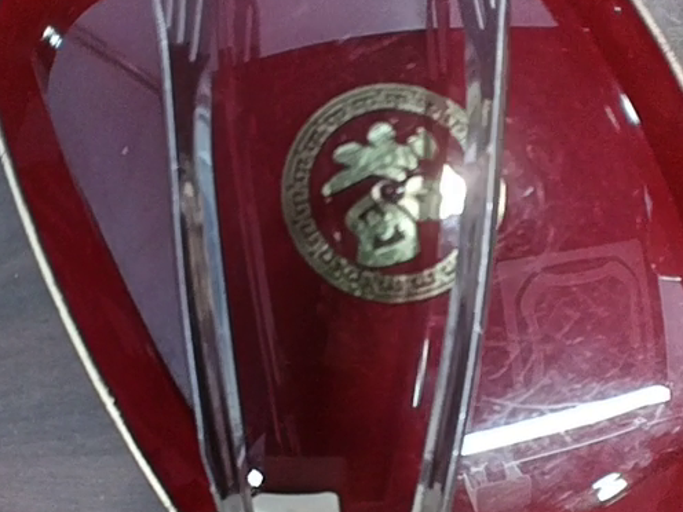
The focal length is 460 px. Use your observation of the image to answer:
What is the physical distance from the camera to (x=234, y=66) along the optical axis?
115 millimetres

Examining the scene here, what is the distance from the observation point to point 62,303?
0.10 meters

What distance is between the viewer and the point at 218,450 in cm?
11.2

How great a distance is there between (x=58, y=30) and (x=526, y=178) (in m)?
0.15

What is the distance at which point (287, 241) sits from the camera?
0.376 feet

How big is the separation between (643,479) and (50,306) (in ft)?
0.62

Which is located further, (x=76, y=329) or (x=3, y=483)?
(x=3, y=483)

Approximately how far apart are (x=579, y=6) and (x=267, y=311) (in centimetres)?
12.2

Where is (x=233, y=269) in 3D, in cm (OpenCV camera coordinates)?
(-2.7, 0.3, 11.5)

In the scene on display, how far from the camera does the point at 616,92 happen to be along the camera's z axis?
4.33 inches

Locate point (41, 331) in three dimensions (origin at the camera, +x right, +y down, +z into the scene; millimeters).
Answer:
(-93, 21, 121)

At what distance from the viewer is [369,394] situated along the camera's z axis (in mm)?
113

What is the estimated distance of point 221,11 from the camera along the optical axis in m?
0.12

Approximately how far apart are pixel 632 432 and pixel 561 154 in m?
0.08

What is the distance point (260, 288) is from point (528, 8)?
0.350 ft

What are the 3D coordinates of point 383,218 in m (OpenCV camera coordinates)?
(0.010, -0.009, 0.113)

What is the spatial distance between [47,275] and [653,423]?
0.17 metres

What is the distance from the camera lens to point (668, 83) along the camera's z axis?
9.6 centimetres

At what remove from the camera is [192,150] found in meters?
0.12
